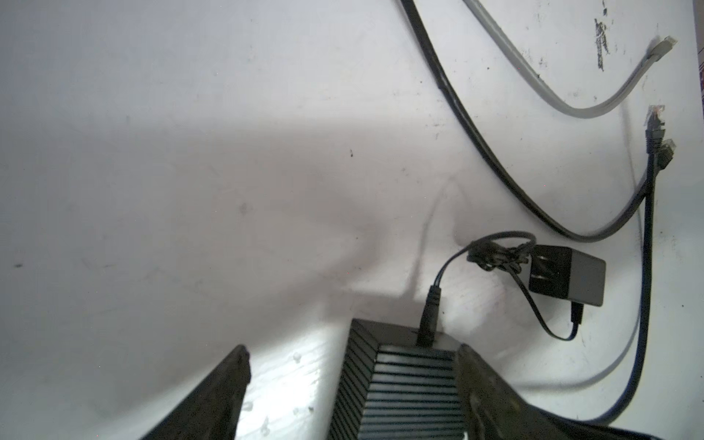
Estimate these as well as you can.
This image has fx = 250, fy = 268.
From the camera's view, the black box located at (397, 399) is located, with respect to the hand, on the right.
the way the black adapter has to move sideways to be horizontally centred in the shot: left.
The black box located at (397, 399) is the target; the vertical direction the black adapter needs to travel in the image is down.
the depth move for the black box located at (397, 399) to reach the black adapter, relative to the camera, is farther
